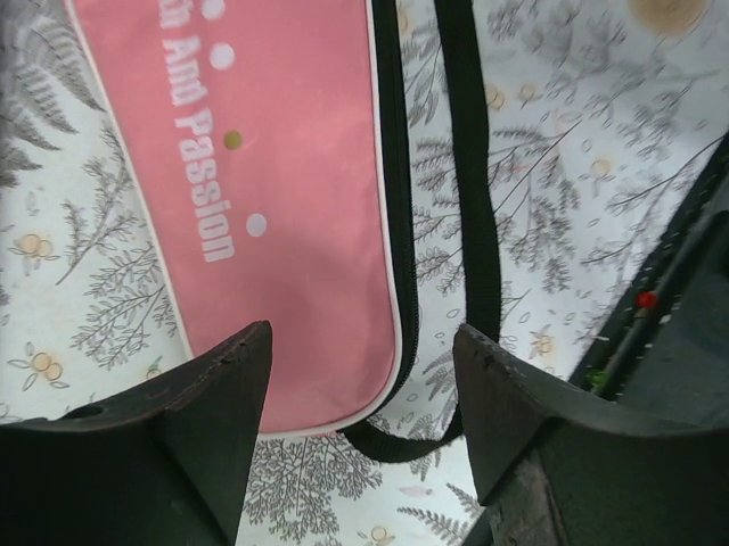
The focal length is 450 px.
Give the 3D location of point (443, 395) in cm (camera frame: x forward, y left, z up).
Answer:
(22.6, -3.9, -6.0)

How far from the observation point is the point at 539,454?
0.07 metres

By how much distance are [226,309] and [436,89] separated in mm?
152

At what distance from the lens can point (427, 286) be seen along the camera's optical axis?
0.23 m

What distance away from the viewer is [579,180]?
22.8 centimetres

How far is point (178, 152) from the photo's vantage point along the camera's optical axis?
20.0 cm

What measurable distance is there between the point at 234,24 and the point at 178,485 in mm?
195

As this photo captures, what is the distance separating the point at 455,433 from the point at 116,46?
9.52 inches

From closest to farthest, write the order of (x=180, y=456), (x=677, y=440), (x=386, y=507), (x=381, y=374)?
(x=677, y=440) < (x=180, y=456) < (x=381, y=374) < (x=386, y=507)

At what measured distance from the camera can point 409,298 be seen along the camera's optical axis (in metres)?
0.20

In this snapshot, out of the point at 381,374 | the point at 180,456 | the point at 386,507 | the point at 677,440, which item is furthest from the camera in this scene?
the point at 386,507

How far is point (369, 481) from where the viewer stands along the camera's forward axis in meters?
0.23

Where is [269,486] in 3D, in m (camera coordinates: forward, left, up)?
(0.225, 0.049, -0.107)

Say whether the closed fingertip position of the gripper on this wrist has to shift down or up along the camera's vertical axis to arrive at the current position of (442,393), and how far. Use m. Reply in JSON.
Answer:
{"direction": "down", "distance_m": 0.040}

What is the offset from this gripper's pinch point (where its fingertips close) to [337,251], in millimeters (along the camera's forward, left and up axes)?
(45, 10, 30)

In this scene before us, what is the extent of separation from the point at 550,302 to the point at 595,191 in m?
0.06

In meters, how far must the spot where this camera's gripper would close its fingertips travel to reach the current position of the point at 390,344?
0.05

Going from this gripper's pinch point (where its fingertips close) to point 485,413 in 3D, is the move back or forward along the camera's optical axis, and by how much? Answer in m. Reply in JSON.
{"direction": "back", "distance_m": 0.041}

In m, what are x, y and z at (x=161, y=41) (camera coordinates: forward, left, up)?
(0.204, 0.095, 0.109)

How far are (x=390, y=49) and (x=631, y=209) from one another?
147 millimetres

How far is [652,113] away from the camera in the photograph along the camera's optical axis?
9.01 inches

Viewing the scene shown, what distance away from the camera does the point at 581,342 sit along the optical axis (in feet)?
0.74

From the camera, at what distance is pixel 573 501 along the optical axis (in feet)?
0.21

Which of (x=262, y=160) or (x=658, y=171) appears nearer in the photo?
(x=262, y=160)

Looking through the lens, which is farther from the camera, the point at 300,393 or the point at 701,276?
the point at 701,276

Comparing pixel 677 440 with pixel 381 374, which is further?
pixel 381 374

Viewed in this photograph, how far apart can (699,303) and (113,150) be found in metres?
0.31
